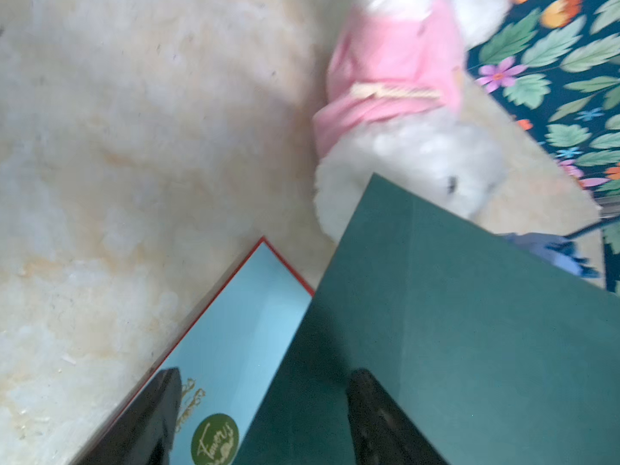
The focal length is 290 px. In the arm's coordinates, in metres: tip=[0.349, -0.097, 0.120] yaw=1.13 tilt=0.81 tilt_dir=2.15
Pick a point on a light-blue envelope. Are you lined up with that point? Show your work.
Light-blue envelope: at (240, 331)
Spot straight below the gripper: (268, 382)
Error right in the picture ≈ 0.037 m (measured in the arm's xy plane; from this camera angle, the point appears left of the landing spot)
Error up in the picture ≈ -0.003 m
Picture right, in the arm's axes = (cos(yaw), sin(yaw)) = (cos(1.13), sin(1.13)) = (0.427, 0.904)
Picture up, in the arm's axes = (-sin(yaw), cos(yaw)) = (-0.904, 0.427)
Move = error right * picture right + error up * picture up = 0.037 * (0.427, 0.904) + (-0.003) * (-0.904, 0.427) = (0.019, 0.032) m
Goal = tip + move = (0.349, -0.097) + (0.019, 0.032) = (0.368, -0.065) m
Length of the move = sqrt(0.019^2 + 0.032^2) = 0.037 m
Lined up (within 0.02 m)? 0.037 >= 0.02, so no
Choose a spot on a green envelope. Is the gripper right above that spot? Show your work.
Green envelope: at (471, 319)
Spot straight below the gripper: (268, 382)
Error right in the picture ≈ 0.082 m
Error up in the picture ≈ 0.016 m
Picture right, in the arm's axes = (cos(yaw), sin(yaw)) = (cos(1.13), sin(1.13)) = (0.427, 0.904)
Picture up, in the arm's axes = (-sin(yaw), cos(yaw)) = (-0.904, 0.427)
Move = error right * picture right + error up * picture up = 0.082 * (0.427, 0.904) + 0.016 * (-0.904, 0.427) = (0.021, 0.081) m
Goal = tip + move = (0.349, -0.097) + (0.021, 0.081) = (0.370, -0.016) m
Length of the move = sqrt(0.021^2 + 0.081^2) = 0.084 m
Lined up (within 0.02 m)? 0.084 >= 0.02, so no
